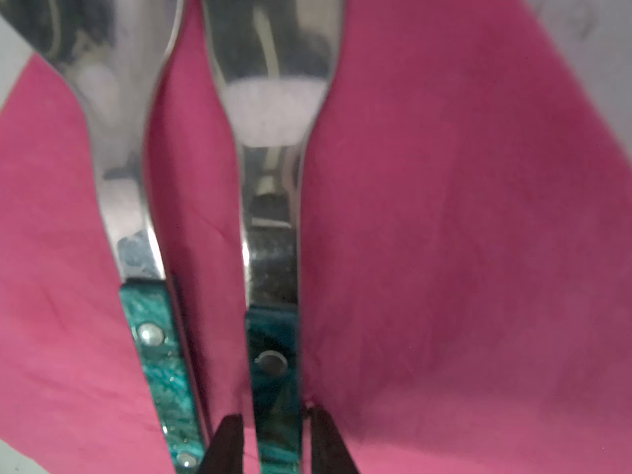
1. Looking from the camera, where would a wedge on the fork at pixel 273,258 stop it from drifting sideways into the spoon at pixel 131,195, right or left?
left
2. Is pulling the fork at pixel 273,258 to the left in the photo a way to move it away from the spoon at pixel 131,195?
no
